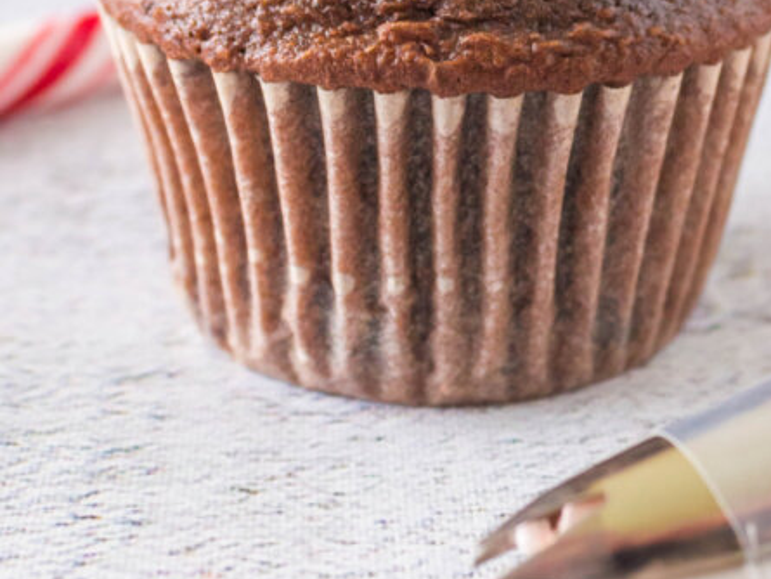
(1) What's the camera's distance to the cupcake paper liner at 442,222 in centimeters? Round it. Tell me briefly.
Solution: The distance from the camera to the cupcake paper liner at 442,222 is 30 centimeters.
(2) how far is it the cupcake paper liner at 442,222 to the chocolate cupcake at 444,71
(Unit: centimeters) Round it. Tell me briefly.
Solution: Straight-line distance, the cupcake paper liner at 442,222 to the chocolate cupcake at 444,71: 2 centimeters.
